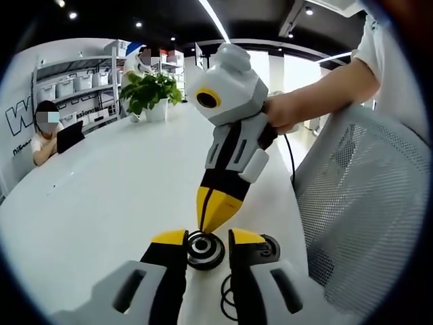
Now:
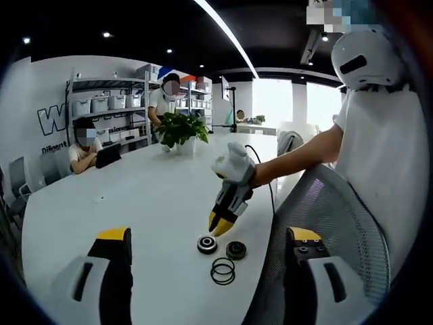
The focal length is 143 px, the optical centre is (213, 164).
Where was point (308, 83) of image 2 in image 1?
[285, 56]
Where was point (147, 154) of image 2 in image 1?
[114, 127]
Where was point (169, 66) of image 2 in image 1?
[138, 41]
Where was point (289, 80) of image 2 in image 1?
[266, 52]
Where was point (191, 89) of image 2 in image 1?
[161, 62]
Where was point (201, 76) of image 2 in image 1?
[172, 49]
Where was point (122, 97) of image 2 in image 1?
[88, 77]
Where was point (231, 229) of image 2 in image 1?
[239, 212]
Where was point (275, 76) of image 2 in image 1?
[252, 47]
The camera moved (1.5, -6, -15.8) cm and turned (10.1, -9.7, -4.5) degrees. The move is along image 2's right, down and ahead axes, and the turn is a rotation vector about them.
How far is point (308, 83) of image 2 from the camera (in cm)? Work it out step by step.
Same point in image 1: (285, 56)
Lens distortion: too large to triangulate
Depth by eye ≈ 404.8 cm
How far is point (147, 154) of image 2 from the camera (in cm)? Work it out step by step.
Same point in image 1: (114, 127)
Lens distortion: too large to triangulate
Depth by eye ≈ 105.0 cm
